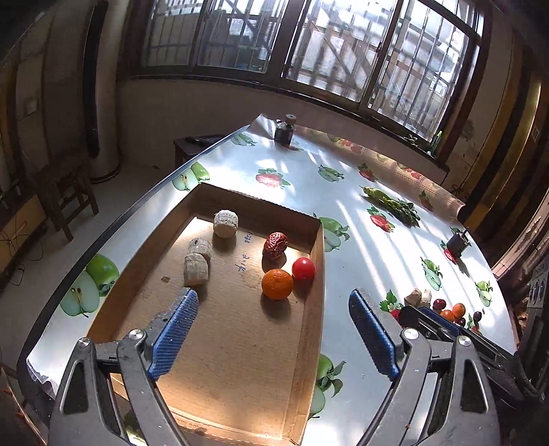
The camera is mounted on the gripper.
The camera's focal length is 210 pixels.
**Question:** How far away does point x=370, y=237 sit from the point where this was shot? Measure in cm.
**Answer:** 38.8 cm

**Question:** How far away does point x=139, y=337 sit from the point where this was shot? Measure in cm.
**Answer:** 6.7 cm

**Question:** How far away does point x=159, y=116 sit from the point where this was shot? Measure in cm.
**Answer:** 129.2 cm

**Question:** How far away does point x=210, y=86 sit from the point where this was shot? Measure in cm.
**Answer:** 112.5 cm

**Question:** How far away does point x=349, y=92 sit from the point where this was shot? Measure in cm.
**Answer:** 113.0 cm

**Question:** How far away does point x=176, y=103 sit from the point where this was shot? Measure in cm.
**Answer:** 122.0 cm

